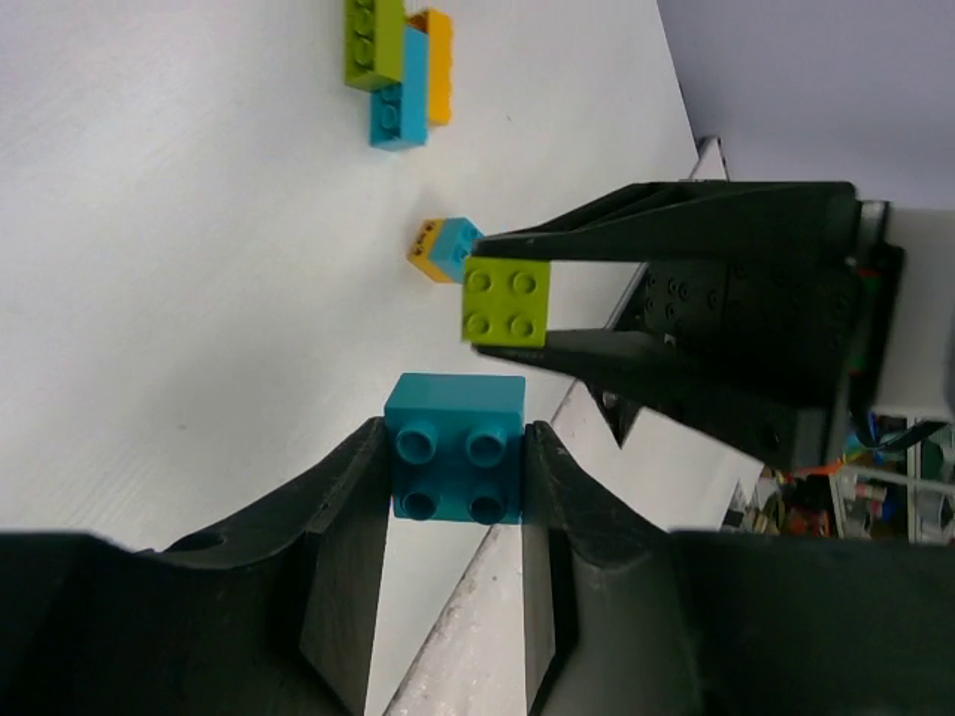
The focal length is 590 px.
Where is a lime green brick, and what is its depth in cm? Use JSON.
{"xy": [505, 290], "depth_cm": 20.5}
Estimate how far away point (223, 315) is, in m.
0.303
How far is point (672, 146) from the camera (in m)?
0.641
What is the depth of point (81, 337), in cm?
25.8
